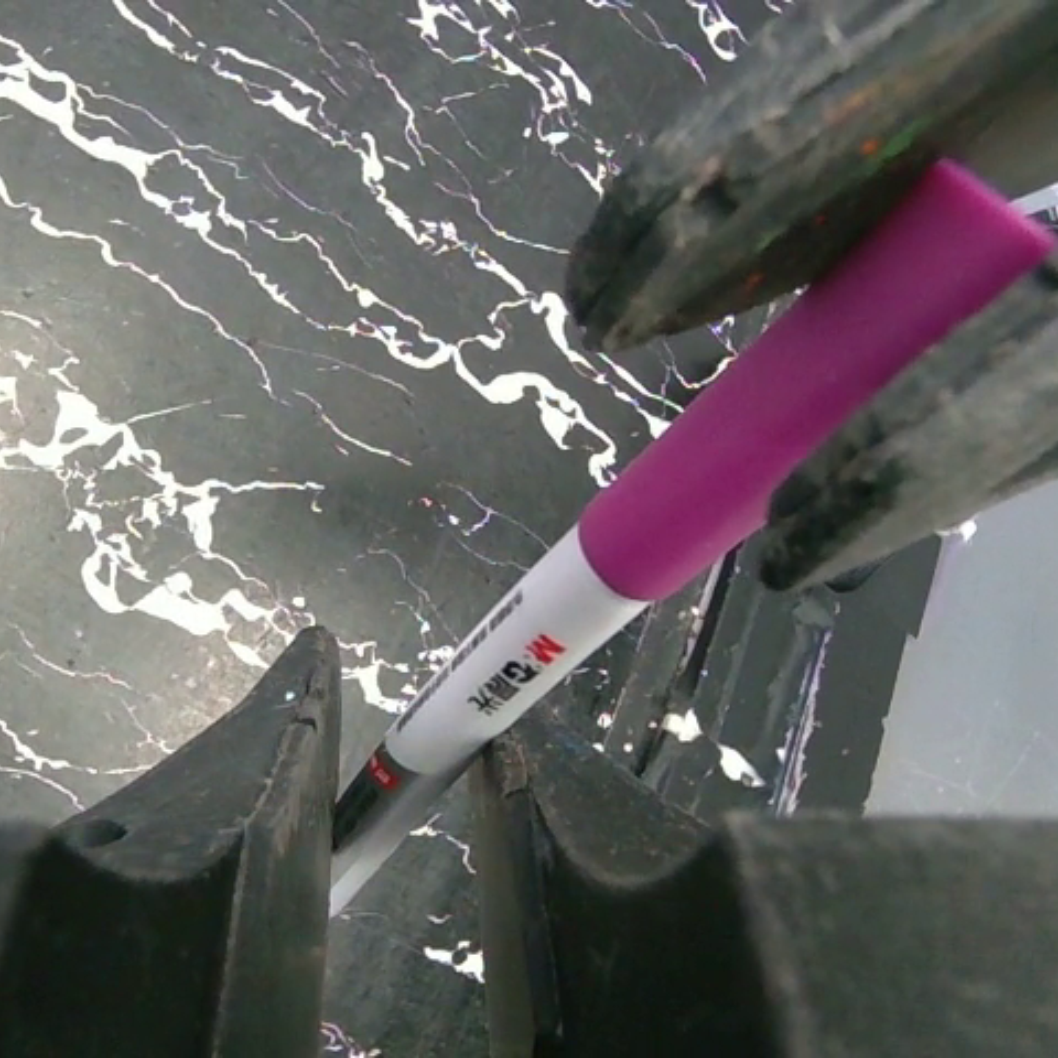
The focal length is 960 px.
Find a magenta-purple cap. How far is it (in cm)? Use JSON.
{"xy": [953, 247], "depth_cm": 5.7}
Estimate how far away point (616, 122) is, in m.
0.456
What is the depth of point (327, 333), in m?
0.363
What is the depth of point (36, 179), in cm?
32.0
